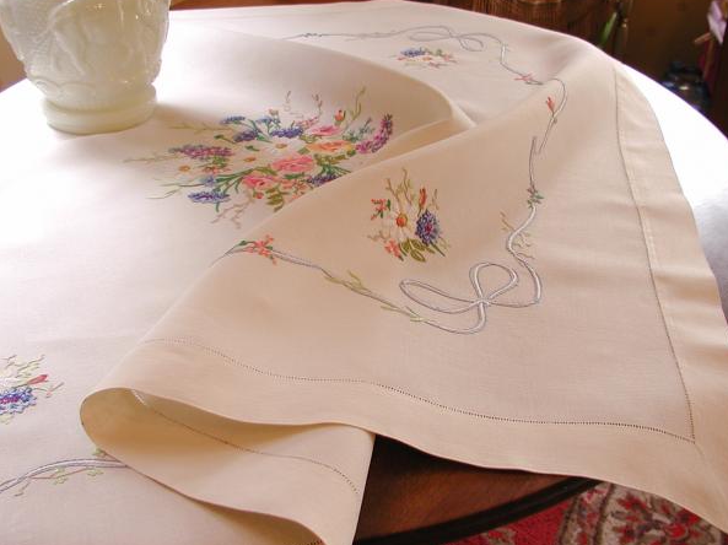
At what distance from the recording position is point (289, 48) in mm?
1029

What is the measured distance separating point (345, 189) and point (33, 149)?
38 cm

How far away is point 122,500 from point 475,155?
45cm

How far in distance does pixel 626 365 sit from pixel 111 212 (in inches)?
18.1

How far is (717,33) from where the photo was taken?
2128mm

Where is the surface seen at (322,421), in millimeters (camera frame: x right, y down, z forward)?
(-24, 86, 475)

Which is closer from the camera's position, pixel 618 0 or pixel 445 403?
pixel 445 403

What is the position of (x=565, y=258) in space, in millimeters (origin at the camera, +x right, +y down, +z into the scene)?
(168, -12, 685)

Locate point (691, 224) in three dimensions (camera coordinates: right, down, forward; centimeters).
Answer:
(30, -4, 74)

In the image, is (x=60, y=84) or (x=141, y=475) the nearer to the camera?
(x=141, y=475)

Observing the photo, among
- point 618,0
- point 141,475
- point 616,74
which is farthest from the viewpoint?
point 618,0

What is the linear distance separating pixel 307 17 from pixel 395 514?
3.11 feet

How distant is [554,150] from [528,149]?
0.04 metres

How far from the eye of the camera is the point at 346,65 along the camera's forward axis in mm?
975

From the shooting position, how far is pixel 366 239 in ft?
2.13

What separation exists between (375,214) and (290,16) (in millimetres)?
681

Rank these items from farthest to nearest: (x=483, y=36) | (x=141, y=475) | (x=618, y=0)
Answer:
(x=618, y=0) → (x=483, y=36) → (x=141, y=475)

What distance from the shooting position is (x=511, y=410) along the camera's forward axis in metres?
0.52

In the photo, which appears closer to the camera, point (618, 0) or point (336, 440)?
point (336, 440)

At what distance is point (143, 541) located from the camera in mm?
413

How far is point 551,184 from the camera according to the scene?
80 cm

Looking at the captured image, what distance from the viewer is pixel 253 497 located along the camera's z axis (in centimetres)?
43

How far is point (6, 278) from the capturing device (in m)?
0.64
